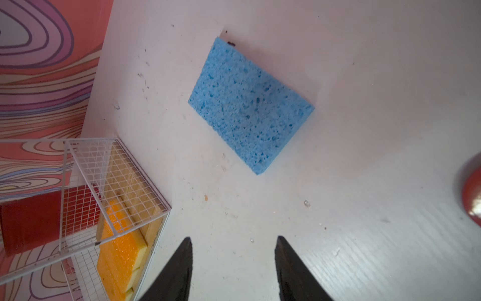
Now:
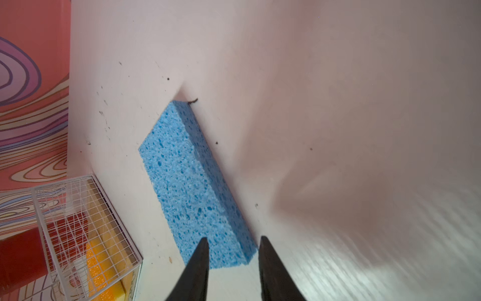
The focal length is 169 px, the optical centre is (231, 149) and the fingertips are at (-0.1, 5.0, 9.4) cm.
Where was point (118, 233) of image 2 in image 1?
[145, 186]
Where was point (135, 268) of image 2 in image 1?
[163, 215]
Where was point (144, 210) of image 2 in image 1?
[181, 157]
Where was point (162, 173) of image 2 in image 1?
[216, 100]
